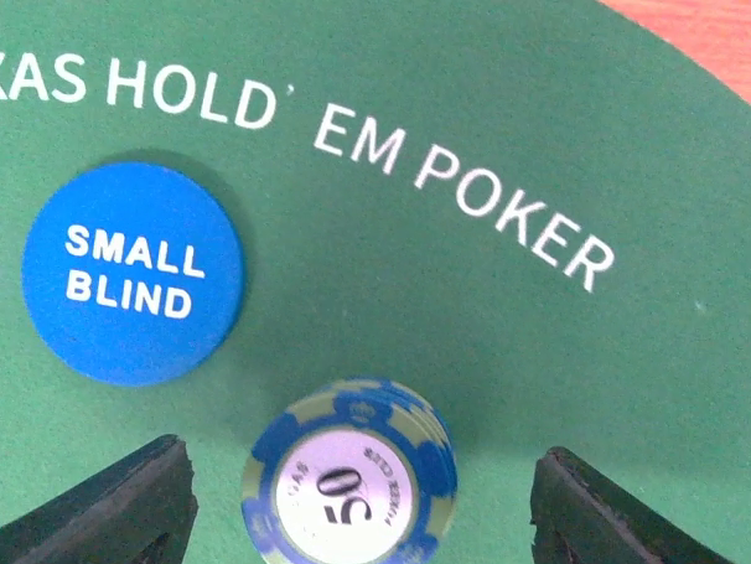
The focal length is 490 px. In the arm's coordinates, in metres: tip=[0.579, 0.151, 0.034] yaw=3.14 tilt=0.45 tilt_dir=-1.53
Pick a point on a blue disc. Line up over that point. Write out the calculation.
Blue disc: pixel (134, 257)
Going straight down, the gripper lands at: (367, 468)
Error right in the image ~ -0.051 m
Error up in the image ~ 0.043 m
Image right, in the arm's axes = (cos(yaw), sin(yaw)) = (cos(3.14), sin(3.14)) = (-1.000, 0.002)
Image up, in the arm's axes = (-sin(yaw), cos(yaw)) = (-0.002, -1.000)
Move = error right * image right + error up * image up = -0.051 * (-1.000, 0.002) + 0.043 * (-0.002, -1.000) = (0.051, -0.043) m
New position = tip + move = (0.579, 0.151) + (0.051, -0.043) = (0.630, 0.108) m
Length of the move = sqrt(0.051**2 + (-0.043)**2) = 0.067 m
Lined up already (within 0.02 m)? 0.067 >= 0.02, so no
